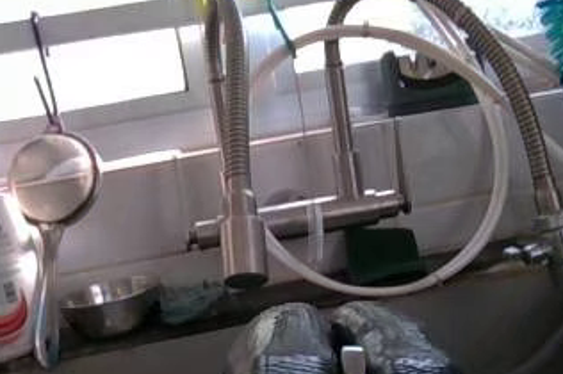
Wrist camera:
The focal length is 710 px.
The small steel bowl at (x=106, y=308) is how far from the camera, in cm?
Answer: 56.9
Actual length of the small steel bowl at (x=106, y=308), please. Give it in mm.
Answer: 75
